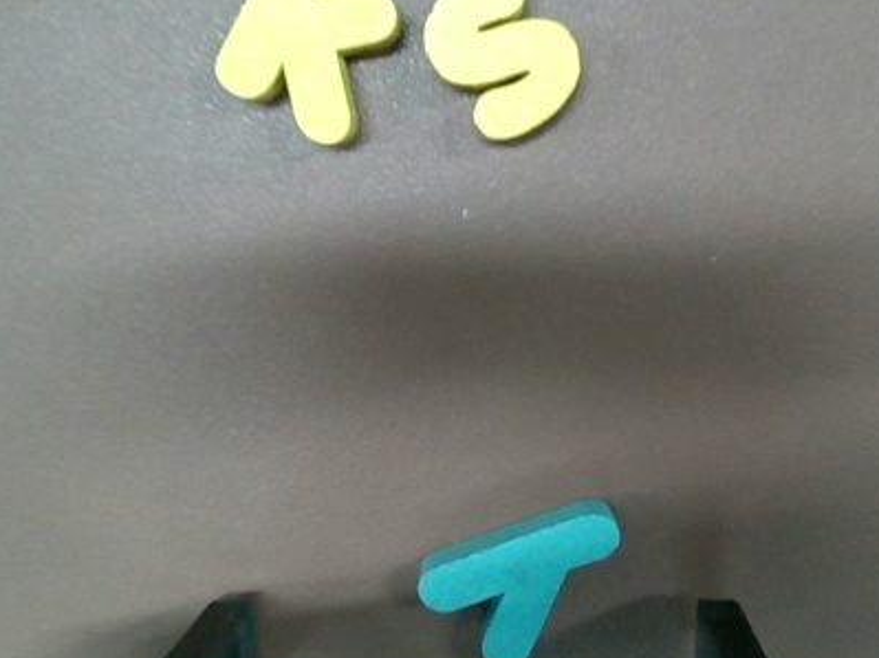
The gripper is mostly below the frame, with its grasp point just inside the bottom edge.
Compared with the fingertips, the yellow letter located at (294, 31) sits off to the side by 2.5 cm to the left.
